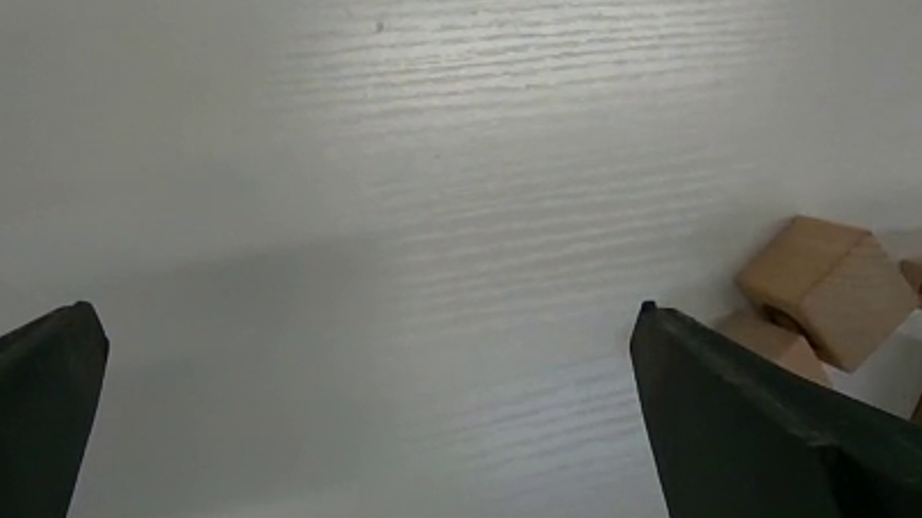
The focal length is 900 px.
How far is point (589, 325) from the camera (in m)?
0.258
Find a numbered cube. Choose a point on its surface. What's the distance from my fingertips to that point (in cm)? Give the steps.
Where the fingertips would meet: pixel (362, 329), depth ≈ 14.9 cm
Numbered cube: pixel (822, 279), depth ≈ 24.2 cm
Ahead = object depth − fingertip depth = 24.2 − 14.9 = 9.3 cm
Right of the fingertips ≈ 12.1 cm
Down from the fingertips ≈ -0.2 cm
Straight-line distance = √(ahead² + right² + down²) = √(9.3² + 12.1² + (-0.2)²) = 15.3 cm
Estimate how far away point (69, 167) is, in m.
0.219
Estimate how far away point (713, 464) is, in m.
0.116
